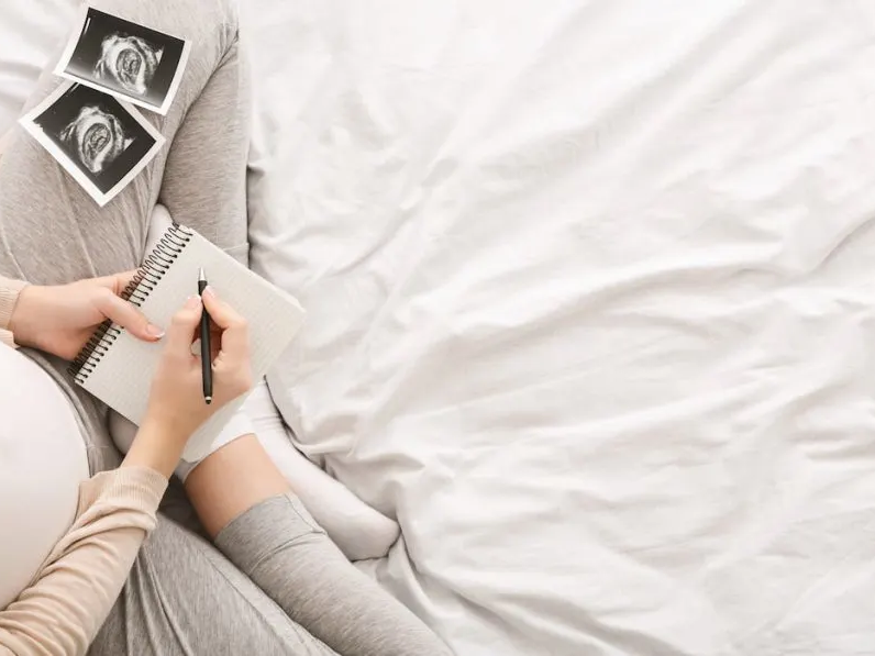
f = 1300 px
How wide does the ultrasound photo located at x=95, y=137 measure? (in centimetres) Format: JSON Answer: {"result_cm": 8.9}
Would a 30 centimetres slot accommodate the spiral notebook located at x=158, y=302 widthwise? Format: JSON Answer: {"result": true}
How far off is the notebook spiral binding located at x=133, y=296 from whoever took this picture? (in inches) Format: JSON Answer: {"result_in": 48.3}
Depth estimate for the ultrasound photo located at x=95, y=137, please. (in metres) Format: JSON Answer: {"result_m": 1.296}
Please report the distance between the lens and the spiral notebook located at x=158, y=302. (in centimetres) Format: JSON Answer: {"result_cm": 122.1}
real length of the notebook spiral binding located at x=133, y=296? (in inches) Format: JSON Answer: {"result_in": 6.9}
